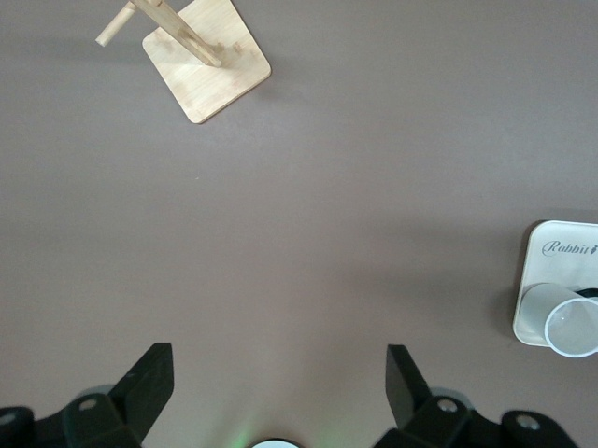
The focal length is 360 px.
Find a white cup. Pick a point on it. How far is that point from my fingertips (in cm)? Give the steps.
Where the fingertips would meet: pixel (279, 364), depth ≈ 16.4 cm
White cup: pixel (540, 307), depth ≈ 57.0 cm
Ahead = object depth − fingertip depth = 57.0 − 16.4 = 40.6 cm
Right of the fingertips ≈ 38.9 cm
Down from the fingertips ≈ 6.4 cm
Total distance = √(ahead² + right² + down²) = √(40.6² + 38.9² + 6.4²) = 56.6 cm
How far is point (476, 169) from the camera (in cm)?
59.7
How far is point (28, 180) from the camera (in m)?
0.653
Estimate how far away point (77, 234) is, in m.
0.664
